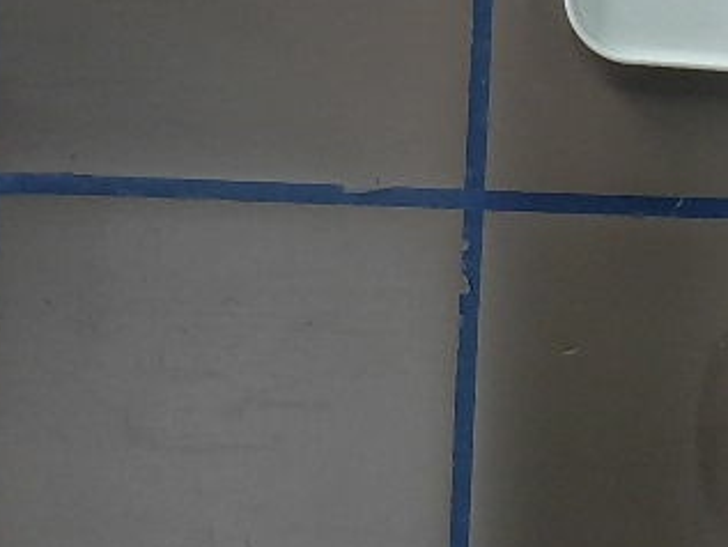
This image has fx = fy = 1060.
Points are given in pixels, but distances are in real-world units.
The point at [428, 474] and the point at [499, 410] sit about 48mm from each other.
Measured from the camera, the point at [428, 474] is 534mm away.
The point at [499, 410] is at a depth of 528mm.
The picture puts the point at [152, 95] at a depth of 527mm.
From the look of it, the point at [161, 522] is 546mm from the camera.
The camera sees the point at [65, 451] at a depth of 547mm.
